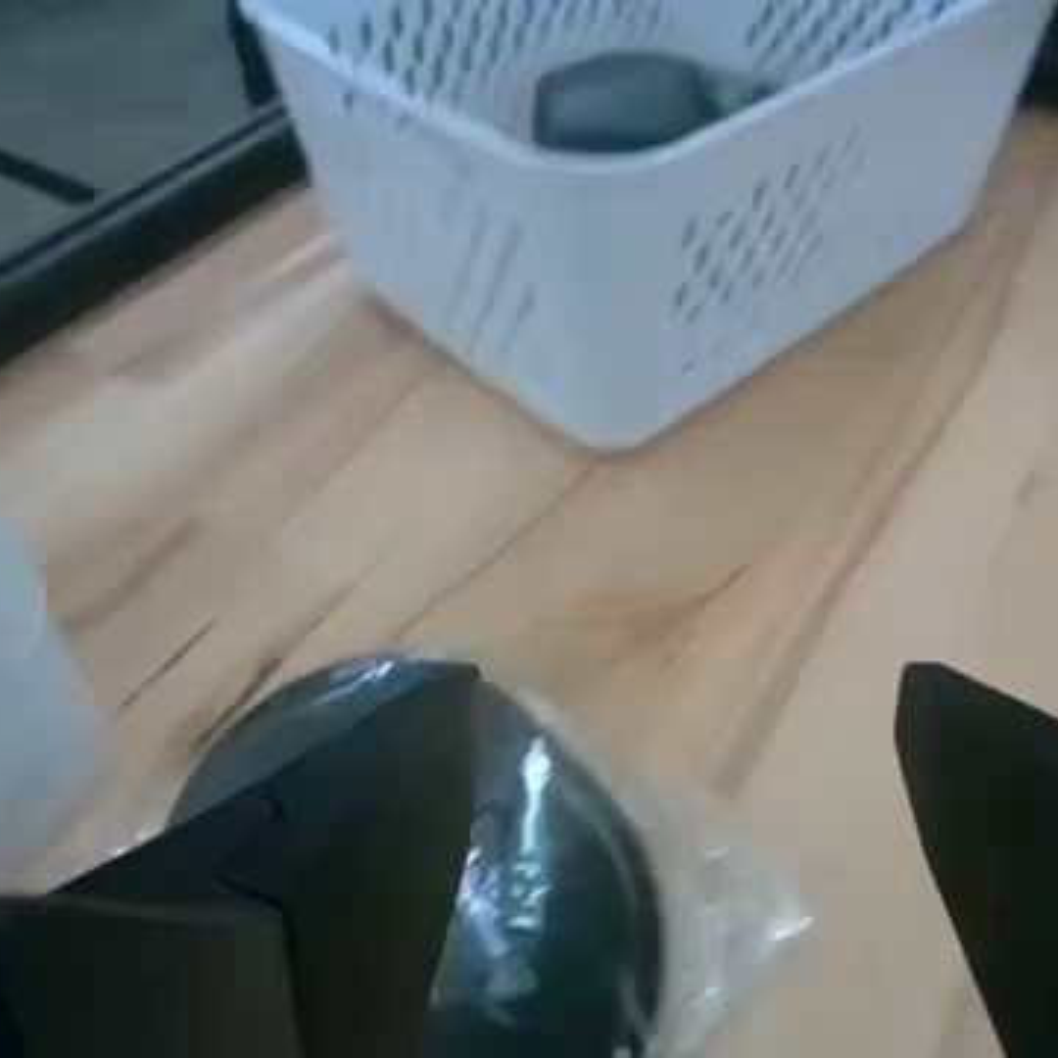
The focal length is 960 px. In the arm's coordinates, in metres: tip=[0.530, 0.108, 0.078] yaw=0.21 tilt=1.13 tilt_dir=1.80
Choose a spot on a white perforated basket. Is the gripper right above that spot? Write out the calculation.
White perforated basket: at (556, 236)
Going straight down, the gripper lands at: (687, 968)
Offset right in the image ≈ -0.023 m
Offset up in the image ≈ 0.121 m
Image right, in the arm's axes = (cos(yaw), sin(yaw)) = (cos(0.21), sin(0.21)) = (0.978, 0.208)
Image up, in the arm's axes = (-sin(yaw), cos(yaw)) = (-0.208, 0.978)
Move = offset right × image right + offset up × image up = -0.023 × (0.978, 0.208) + 0.121 × (-0.208, 0.978) = (-0.048, 0.114) m
Target = tip + move = (0.530, 0.108) + (-0.048, 0.114) = (0.482, 0.222) m
Length of the move = √((-0.048)² + 0.114²) = 0.124 m
Lined up (within 0.02 m)? 0.124 ≥ 0.02, so no
